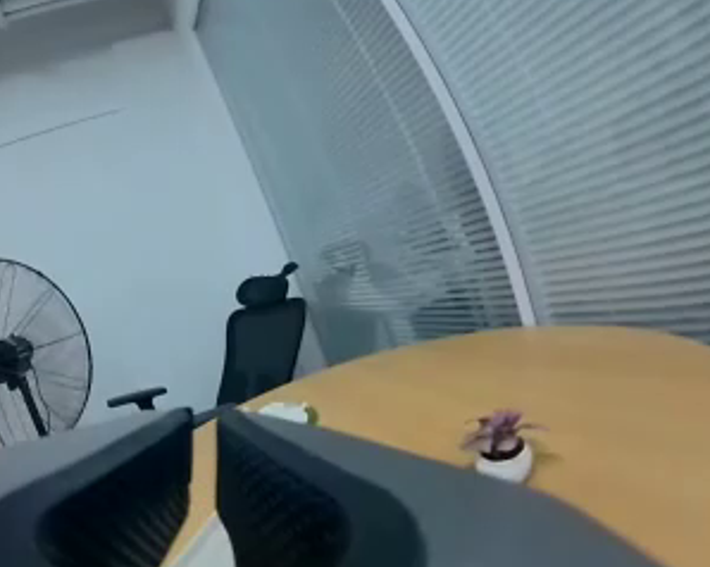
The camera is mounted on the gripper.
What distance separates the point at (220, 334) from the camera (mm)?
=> 1665 millimeters
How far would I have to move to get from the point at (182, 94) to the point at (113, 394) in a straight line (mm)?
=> 1662 millimeters
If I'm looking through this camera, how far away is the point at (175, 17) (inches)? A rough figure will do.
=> 63 inches
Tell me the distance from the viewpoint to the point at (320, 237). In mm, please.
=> 1422 millimeters
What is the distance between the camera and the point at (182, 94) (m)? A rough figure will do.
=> 1.65 meters
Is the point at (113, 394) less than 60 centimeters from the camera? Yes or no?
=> No
